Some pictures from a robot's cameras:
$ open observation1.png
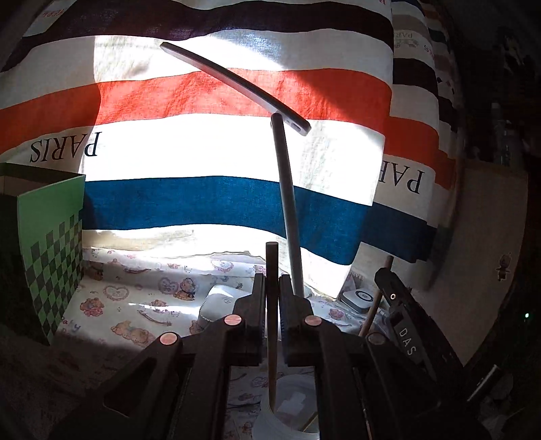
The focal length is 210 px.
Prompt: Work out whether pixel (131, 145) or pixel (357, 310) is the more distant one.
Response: That's pixel (357, 310).

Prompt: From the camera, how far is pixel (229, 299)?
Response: Around 9.6 in.

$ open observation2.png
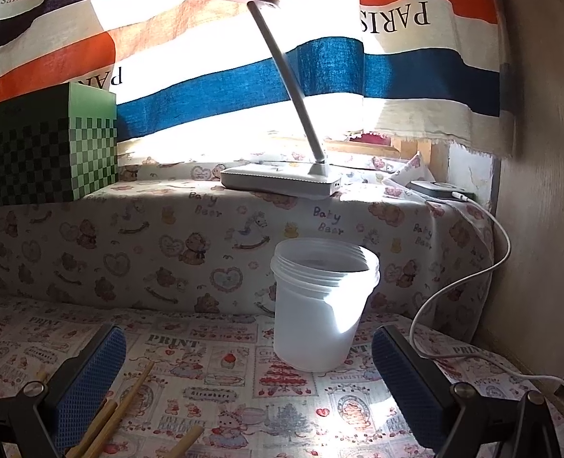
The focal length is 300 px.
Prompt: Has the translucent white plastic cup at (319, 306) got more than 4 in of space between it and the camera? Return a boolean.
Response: true

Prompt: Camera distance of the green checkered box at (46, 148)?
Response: Looks like 9.1 in.

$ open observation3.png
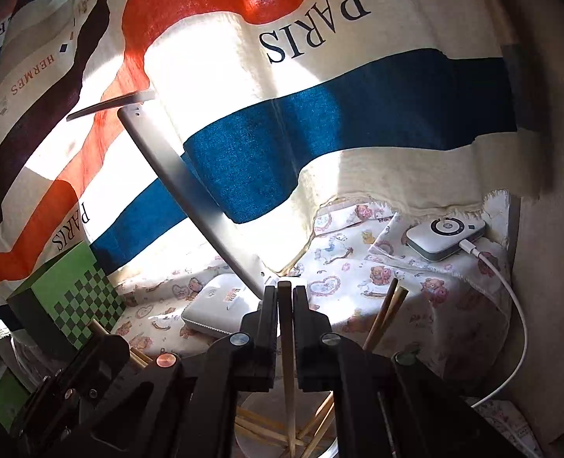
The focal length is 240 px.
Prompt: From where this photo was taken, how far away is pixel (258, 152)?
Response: Somewhere near 5.5 in.

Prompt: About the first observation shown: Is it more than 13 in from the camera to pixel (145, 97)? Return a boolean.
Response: false

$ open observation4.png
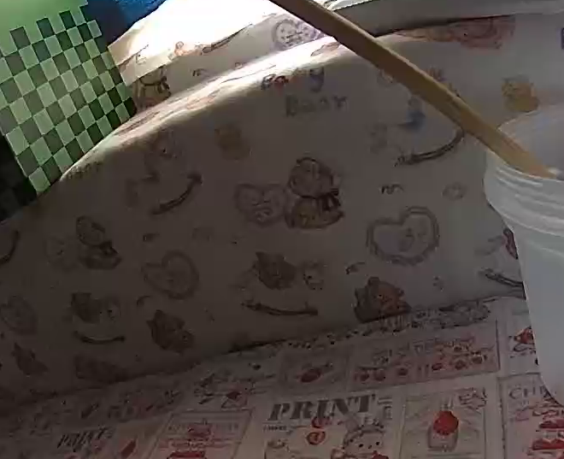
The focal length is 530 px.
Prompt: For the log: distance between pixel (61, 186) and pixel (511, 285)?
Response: I'd say 9.9 in.

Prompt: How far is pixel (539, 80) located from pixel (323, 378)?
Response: It's about 6.9 in.

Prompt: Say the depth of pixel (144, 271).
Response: The camera is 11.7 in from pixel (144, 271).

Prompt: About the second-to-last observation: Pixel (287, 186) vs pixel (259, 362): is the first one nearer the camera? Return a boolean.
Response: false

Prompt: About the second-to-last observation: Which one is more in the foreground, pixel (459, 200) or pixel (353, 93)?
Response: That would be pixel (459, 200).

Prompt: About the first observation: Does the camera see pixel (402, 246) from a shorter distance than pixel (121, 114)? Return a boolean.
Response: false

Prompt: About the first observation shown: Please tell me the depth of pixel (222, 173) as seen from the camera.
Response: About 9.6 in.

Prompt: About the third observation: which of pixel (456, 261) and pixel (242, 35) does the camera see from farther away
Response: Probably pixel (456, 261).

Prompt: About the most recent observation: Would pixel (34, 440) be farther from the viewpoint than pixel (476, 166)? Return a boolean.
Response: true

